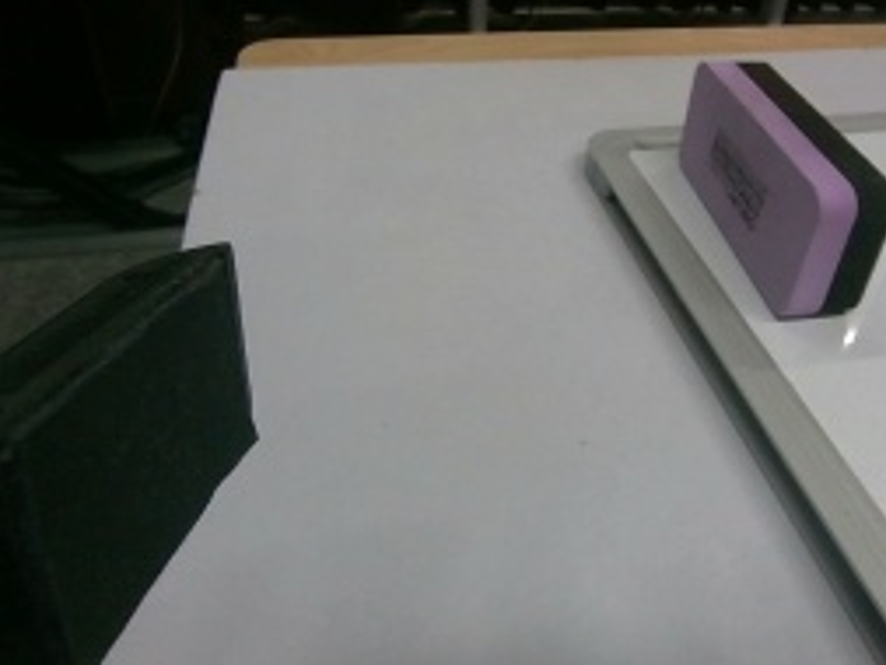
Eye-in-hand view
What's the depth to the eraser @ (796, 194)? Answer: Approx. 24.2 cm.
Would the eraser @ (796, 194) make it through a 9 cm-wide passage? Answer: Yes.
